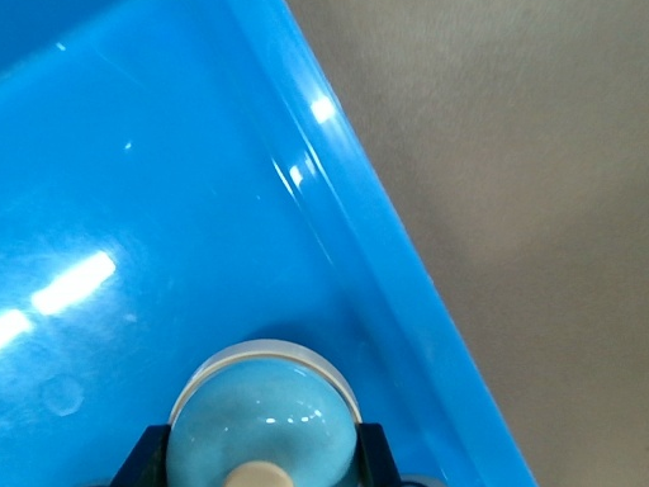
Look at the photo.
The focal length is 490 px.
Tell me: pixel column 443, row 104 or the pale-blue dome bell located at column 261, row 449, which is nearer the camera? The pale-blue dome bell located at column 261, row 449
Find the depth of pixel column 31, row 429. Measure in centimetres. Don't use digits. Eighteen centimetres
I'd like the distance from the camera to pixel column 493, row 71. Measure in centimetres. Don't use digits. Seventeen centimetres
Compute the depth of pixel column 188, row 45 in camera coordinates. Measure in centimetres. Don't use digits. Seventeen centimetres
